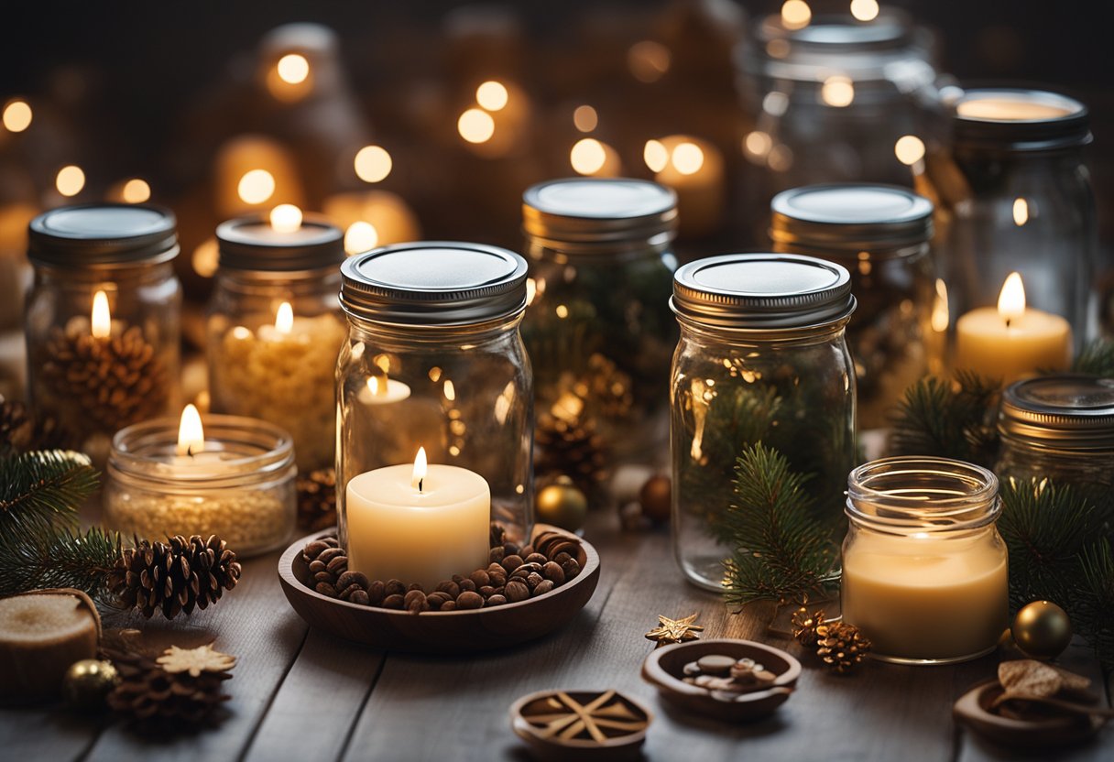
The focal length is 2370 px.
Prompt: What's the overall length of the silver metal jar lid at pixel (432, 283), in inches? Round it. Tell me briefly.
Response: Roughly 3 inches at its longest.

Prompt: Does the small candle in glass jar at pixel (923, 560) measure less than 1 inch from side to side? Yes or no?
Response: No.

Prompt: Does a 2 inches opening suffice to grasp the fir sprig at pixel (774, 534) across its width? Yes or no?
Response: Yes.

